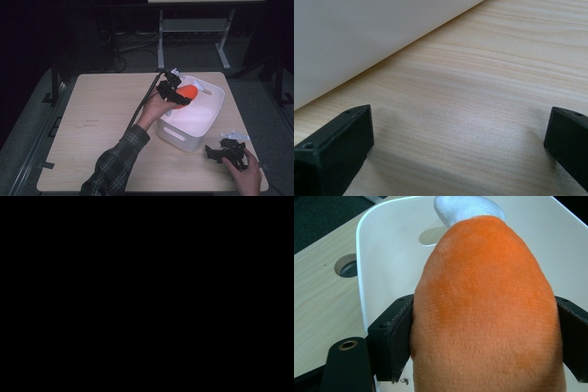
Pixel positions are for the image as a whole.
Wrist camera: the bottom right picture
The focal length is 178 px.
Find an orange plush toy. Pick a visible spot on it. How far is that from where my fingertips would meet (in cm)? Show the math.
Where the fingertips would meet: pixel (479, 305), depth ≈ 11.4 cm
Orange plush toy: pixel (486, 314), depth ≈ 6.6 cm
Ahead = object depth - fingertip depth = 6.6 - 11.4 = -4.8 cm
Right of the fingertips ≈ -0.2 cm
Down from the fingertips ≈ 0.0 cm
Straight-line distance = √(ahead² + right² + down²) = √((-4.8)² + (-0.2)² + 0.0²) = 4.8 cm
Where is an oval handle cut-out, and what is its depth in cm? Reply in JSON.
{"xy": [433, 235], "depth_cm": 33.1}
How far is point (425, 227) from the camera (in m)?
0.185
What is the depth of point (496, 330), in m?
0.064
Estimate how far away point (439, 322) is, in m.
0.069
